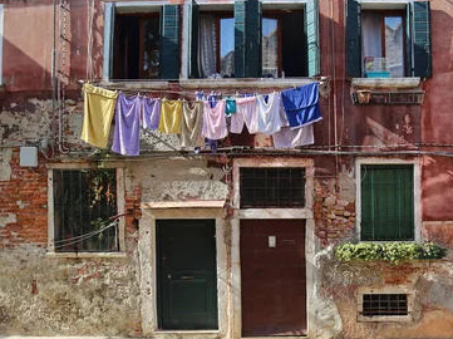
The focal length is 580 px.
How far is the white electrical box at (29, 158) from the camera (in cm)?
903.1
